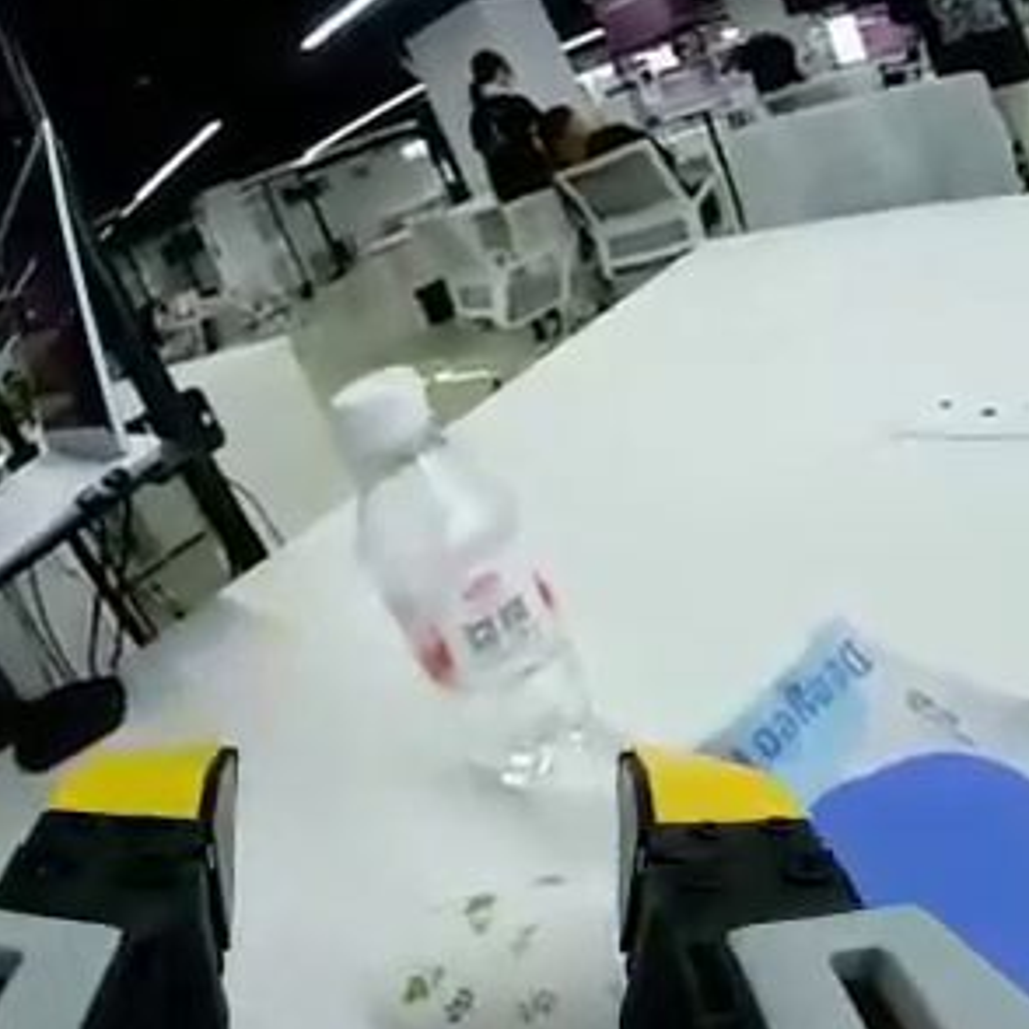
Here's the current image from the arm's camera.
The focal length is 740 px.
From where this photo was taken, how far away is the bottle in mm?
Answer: It's about 246 mm away.
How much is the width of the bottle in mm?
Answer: I'd estimate 51 mm.
